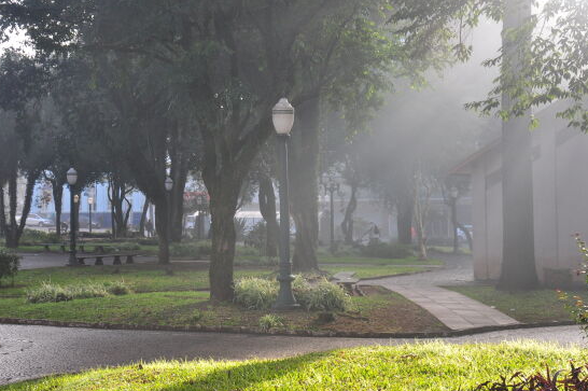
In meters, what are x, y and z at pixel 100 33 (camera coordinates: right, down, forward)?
(-4.19, -3.50, 14.66)

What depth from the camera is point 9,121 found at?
40.7 m

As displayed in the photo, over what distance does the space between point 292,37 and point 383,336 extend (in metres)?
6.61

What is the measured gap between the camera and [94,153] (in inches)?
1422

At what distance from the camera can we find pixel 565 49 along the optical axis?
30.3ft

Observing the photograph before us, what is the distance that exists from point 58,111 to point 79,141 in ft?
5.93

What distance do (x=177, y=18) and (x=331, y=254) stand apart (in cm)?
2763

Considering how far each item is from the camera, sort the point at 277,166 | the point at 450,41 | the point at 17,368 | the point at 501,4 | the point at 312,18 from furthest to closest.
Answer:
the point at 277,166 > the point at 450,41 > the point at 312,18 > the point at 501,4 > the point at 17,368

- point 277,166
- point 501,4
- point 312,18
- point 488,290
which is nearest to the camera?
point 501,4

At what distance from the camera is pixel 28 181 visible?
45.3 meters

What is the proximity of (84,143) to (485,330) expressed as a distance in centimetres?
2622

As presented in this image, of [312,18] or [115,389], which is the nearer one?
[115,389]

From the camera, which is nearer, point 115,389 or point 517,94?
point 115,389

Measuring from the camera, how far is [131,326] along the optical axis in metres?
12.4

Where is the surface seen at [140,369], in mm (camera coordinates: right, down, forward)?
(-1702, 1933, 7636)

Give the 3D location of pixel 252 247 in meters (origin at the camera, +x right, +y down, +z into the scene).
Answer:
(-2.27, 2.82, 37.70)

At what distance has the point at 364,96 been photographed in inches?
787

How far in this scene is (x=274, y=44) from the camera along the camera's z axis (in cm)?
1481

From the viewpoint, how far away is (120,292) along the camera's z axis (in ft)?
57.6

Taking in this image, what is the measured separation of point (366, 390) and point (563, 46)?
18.6 ft

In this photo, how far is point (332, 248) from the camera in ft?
135

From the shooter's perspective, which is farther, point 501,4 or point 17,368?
point 501,4

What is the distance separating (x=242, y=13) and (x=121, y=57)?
3352 millimetres
